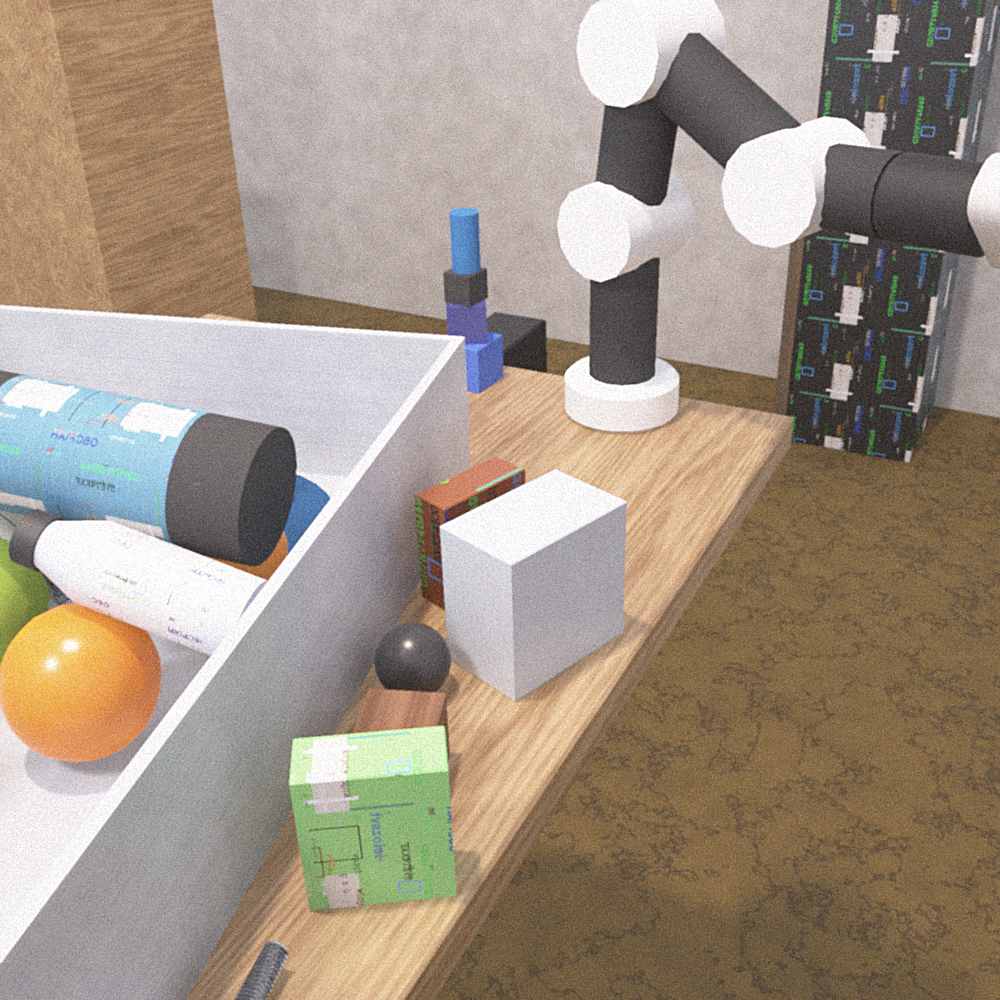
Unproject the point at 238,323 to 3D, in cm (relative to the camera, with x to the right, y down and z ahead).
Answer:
(-18.9, -12.8, 83.1)

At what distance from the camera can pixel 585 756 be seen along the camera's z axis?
24.88 inches

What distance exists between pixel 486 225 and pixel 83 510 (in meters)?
2.970

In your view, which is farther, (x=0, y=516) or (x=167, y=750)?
(x=0, y=516)

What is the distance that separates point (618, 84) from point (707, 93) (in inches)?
2.52

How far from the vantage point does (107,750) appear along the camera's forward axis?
0.581 m

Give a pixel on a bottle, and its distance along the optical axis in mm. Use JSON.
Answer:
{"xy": [136, 577], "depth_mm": 561}

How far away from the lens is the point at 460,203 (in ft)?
11.335

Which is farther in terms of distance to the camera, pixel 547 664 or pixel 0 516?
pixel 0 516

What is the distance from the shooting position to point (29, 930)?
366 mm

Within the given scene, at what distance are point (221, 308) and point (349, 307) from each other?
46.04 inches

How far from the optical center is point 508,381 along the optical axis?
102.4 centimetres

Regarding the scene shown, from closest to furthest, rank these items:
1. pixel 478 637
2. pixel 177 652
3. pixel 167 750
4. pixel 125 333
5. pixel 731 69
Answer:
pixel 167 750 < pixel 478 637 < pixel 177 652 < pixel 731 69 < pixel 125 333

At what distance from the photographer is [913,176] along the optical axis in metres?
0.697

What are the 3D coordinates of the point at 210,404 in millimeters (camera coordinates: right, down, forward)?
(-219, -72, 868)

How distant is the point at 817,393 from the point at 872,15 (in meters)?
0.848

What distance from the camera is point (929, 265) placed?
2.516 m

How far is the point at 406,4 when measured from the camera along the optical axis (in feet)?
10.658
